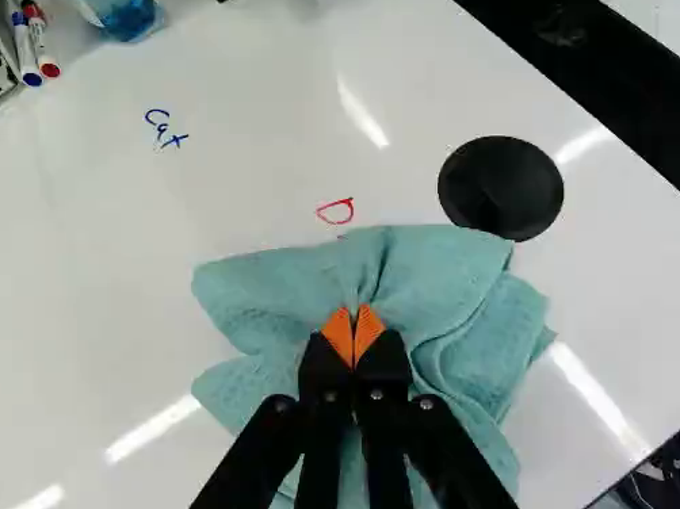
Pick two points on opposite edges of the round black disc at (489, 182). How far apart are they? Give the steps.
Real span ≈ 9.0 cm
Opposite edges: (440, 169), (563, 202)
Apparent span = √((563 − 440)² + (202 − 169)²) = 127 px
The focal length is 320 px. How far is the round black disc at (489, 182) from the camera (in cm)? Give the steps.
Distance = focal length × real span ÷ apparent span = 320 × 9.0 ÷ 127 = 22.7 cm
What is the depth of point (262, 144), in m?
0.280
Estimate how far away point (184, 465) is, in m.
0.211
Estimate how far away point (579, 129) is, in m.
0.245
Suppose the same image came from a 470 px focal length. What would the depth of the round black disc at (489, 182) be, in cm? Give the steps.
Distance = focal length × real span ÷ apparent span = 470 × 9.0 ÷ 127 = 33.3 cm
